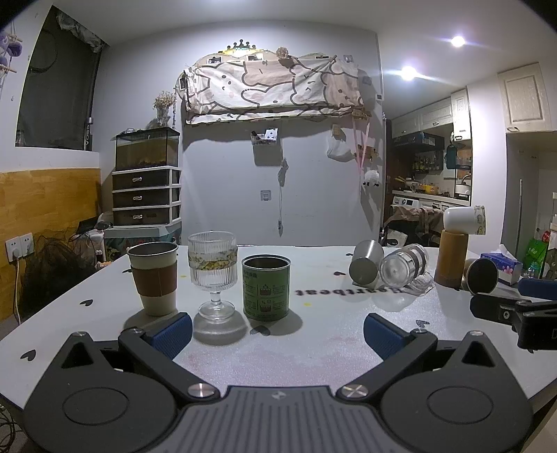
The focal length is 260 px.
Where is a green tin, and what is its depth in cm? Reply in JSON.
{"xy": [266, 287], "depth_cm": 35.4}
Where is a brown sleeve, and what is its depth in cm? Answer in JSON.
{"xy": [153, 277], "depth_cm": 33.6}
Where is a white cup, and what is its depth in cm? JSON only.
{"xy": [465, 220], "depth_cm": 43.0}
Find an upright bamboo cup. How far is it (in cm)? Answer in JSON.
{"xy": [451, 259], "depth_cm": 46.1}
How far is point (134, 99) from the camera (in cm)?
111.0
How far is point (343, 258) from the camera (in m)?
0.667
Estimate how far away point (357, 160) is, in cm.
125.5
